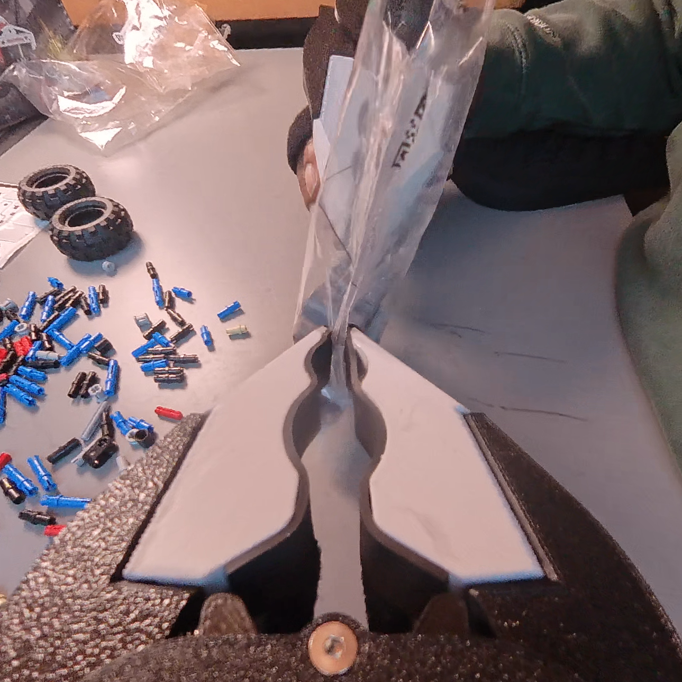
In this image, the depth of the spot at <381, 601> is roughly 15.9 centimeters.
The direct distance between the spot at <200, 466> and the spot at <436, 219> works out to 29.5 centimeters.
The real-world distance between the spot at <212, 211> and the spot at <381, 601> is approximately 31.6 centimeters.
Measured from the camera, the spot at <436, 219> is 33.4 centimeters away.
Of the spot at <212, 211> and the spot at <363, 286>, the shallower in depth is the spot at <363, 286>.
